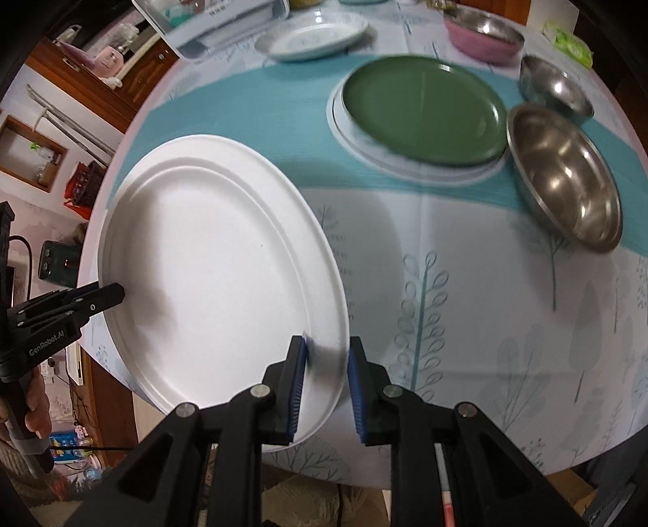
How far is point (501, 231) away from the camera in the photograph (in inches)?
6.59

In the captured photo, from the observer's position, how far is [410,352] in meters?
0.171

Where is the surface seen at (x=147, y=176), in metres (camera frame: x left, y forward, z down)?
(0.121, 0.126, -0.070)

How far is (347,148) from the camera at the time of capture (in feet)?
0.684

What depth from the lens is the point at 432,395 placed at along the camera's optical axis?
0.531 ft

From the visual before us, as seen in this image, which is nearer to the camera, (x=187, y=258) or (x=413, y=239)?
(x=187, y=258)

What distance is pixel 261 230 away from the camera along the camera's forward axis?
126 millimetres

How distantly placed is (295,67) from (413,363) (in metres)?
0.380

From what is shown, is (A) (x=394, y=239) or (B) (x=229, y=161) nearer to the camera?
(B) (x=229, y=161)

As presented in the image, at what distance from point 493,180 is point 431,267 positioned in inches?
4.24

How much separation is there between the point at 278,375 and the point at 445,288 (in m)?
0.140

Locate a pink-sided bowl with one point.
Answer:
(481, 39)

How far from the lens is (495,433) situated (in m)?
0.051

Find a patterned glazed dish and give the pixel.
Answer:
(312,34)

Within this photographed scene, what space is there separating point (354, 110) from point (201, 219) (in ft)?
0.596

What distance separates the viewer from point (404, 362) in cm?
17.1

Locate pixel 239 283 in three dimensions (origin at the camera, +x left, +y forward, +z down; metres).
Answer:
(0.050, 0.139, 0.002)

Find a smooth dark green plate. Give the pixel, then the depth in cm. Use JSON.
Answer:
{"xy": [421, 109], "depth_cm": 19.6}

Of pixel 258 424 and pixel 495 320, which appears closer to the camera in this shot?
pixel 258 424

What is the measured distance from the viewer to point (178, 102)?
0.301 metres
